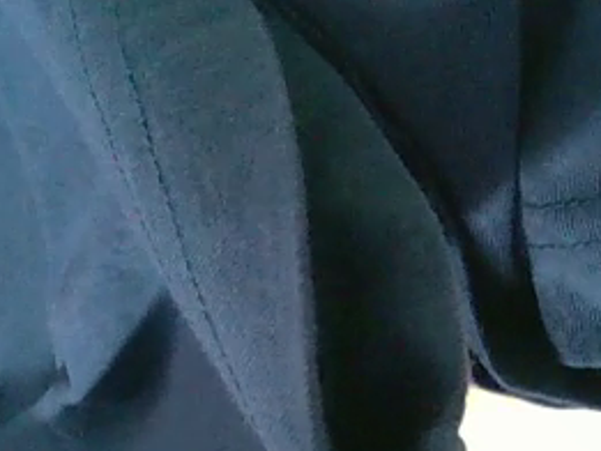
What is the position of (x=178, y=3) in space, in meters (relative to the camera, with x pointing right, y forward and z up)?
(-0.015, 0.119, 0.028)

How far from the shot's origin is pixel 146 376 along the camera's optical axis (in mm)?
237

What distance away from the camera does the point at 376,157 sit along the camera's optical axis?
12.2 centimetres

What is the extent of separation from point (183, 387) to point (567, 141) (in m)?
0.125

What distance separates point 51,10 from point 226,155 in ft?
0.151

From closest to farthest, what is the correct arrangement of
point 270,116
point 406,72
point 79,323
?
point 270,116 → point 406,72 → point 79,323

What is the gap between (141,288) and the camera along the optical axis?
226 mm

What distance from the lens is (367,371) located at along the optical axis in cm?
10.9

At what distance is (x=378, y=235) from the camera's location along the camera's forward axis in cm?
11.4

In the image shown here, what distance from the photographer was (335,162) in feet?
0.393

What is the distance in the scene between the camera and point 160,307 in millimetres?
224

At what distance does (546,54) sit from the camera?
13.3 centimetres

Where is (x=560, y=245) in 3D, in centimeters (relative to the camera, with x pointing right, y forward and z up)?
(4.1, 13.9, -0.3)

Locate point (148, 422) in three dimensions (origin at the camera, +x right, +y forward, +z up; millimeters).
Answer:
(-39, 234, -51)

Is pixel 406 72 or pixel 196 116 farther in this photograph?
pixel 406 72

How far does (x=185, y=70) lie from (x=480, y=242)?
0.062 metres

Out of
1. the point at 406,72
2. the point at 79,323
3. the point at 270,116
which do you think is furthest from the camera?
the point at 79,323

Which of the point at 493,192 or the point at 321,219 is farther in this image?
the point at 493,192

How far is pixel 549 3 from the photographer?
0.131 meters

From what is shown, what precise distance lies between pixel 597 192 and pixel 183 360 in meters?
0.123

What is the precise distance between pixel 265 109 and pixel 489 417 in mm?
110

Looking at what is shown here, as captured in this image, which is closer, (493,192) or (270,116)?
(270,116)
